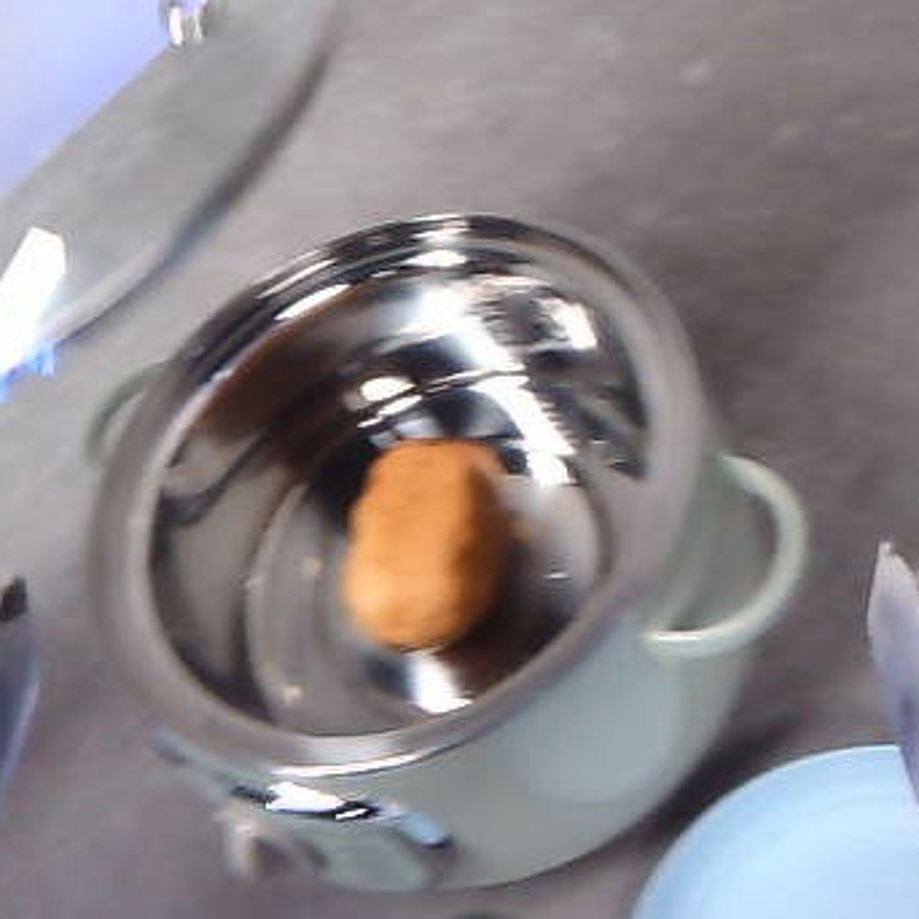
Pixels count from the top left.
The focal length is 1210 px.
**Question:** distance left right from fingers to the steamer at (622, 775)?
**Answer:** right 5.5 cm

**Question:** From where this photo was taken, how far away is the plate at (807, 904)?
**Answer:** 42.6 cm

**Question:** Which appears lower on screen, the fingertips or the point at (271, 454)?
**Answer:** the fingertips

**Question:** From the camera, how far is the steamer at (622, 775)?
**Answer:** 41.7 cm

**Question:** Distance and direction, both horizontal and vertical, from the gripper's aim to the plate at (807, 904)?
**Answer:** right 12.0 cm; down 25.4 cm

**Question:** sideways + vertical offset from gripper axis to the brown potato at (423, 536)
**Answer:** left 1.5 cm; down 14.7 cm

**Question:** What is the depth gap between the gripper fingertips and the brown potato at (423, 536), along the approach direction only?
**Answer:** 28.6 cm

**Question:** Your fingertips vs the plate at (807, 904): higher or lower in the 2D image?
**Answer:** higher

